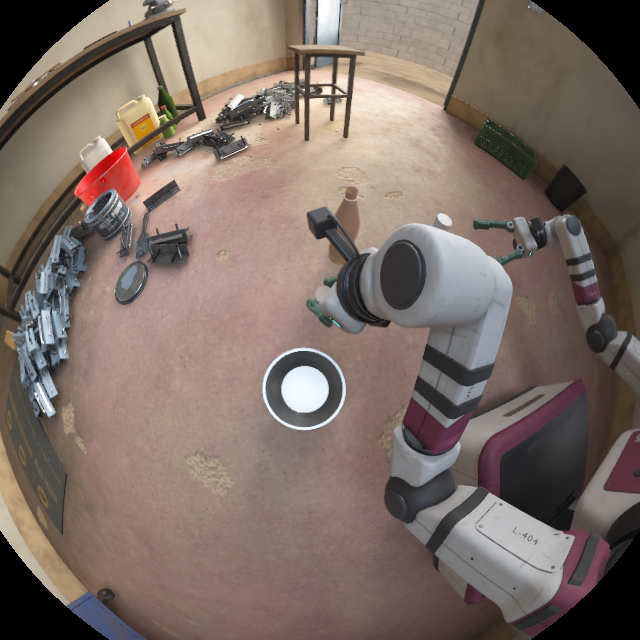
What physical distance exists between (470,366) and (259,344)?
436 millimetres

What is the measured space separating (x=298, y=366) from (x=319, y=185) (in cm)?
57.0

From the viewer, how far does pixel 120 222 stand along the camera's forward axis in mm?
582

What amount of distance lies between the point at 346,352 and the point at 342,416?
5.56 inches

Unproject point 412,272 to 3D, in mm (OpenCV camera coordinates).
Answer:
(51, -26, 119)

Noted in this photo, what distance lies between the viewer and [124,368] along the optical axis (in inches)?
18.38

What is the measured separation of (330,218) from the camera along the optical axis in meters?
0.202

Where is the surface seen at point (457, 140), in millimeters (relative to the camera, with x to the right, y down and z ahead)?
(804, -1049, 887)

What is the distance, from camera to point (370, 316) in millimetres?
197

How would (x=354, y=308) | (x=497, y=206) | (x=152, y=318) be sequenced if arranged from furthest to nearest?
(x=497, y=206) → (x=152, y=318) → (x=354, y=308)

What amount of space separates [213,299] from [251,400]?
0.264 meters

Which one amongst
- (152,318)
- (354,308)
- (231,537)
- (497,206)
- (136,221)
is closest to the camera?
(354,308)

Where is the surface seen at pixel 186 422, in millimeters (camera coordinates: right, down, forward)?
(-312, 240, 440)

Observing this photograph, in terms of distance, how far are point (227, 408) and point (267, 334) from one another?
19.2 centimetres

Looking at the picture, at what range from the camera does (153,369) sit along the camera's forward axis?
473mm

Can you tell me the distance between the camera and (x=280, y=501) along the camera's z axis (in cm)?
39.5

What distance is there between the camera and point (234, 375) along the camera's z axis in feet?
1.578

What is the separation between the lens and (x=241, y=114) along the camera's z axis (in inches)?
31.36

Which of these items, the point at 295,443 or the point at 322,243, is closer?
the point at 295,443

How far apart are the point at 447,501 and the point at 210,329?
21.76 inches

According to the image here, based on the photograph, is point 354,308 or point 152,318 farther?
point 152,318

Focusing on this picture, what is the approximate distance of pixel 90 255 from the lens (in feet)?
1.908

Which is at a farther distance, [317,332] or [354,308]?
[317,332]
